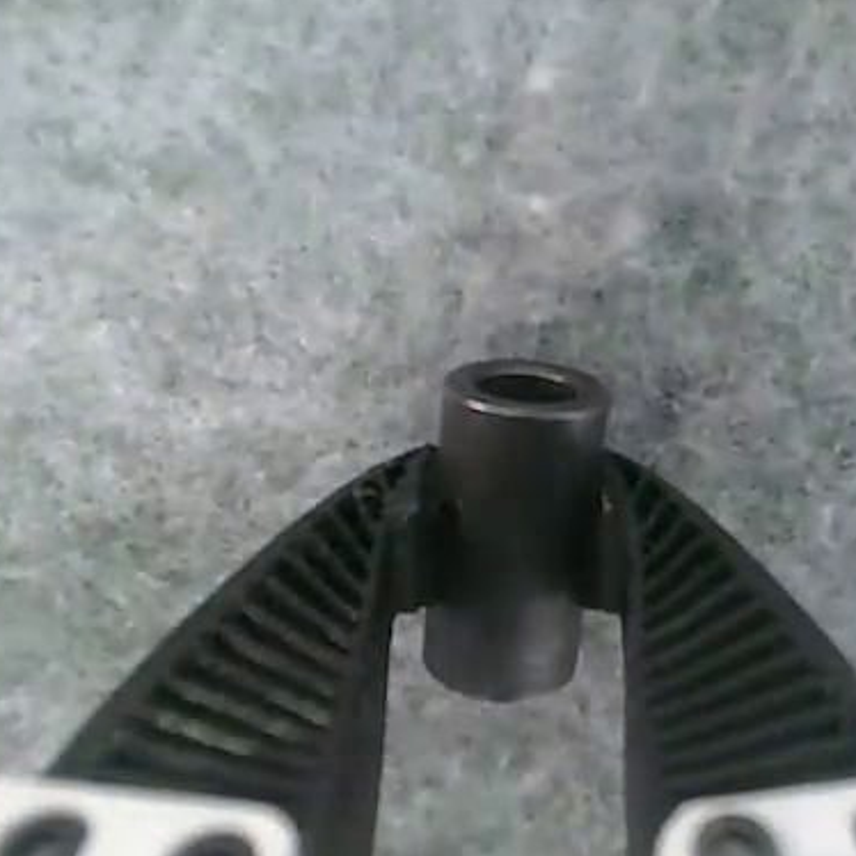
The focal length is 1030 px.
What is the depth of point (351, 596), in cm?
10.1
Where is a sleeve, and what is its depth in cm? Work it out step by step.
Position in the image: (511, 573)
Endpoints: (506, 701), (514, 360)
Size in the image = √((514 − 506)² + (701 − 360)²) = 341 px
Real size ≈ 3.9 cm
Distance = focal length × real size / size in the image = 1030 × 3.9 / 341 = 11.8 cm
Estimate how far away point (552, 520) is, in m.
0.11
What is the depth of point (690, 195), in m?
0.13
